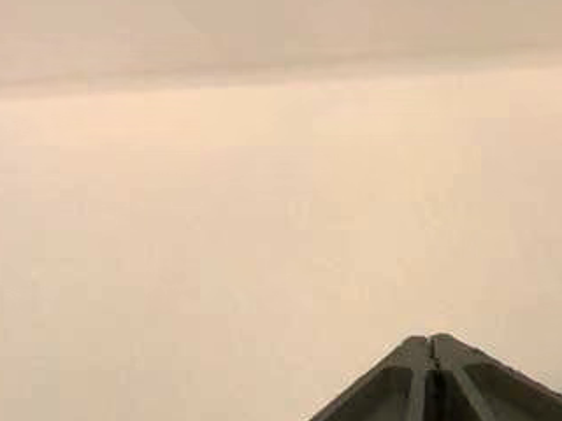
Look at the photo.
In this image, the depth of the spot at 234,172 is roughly 23.3 in.
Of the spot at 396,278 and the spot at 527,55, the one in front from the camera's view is the spot at 396,278.
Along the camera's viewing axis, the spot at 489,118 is 23.6 in out.
